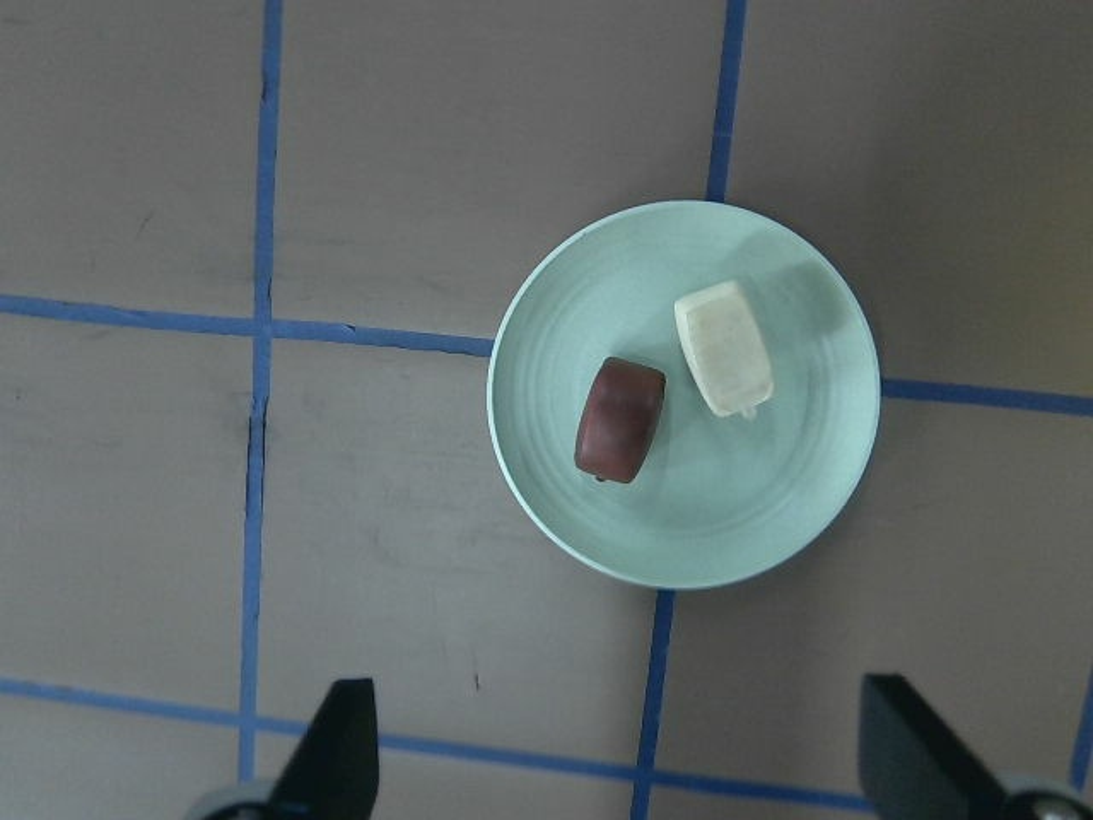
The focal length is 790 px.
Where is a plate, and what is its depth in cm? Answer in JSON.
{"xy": [730, 494], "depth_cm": 43.3}
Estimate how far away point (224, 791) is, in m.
0.491
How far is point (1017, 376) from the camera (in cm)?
41.5
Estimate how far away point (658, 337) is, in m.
0.424
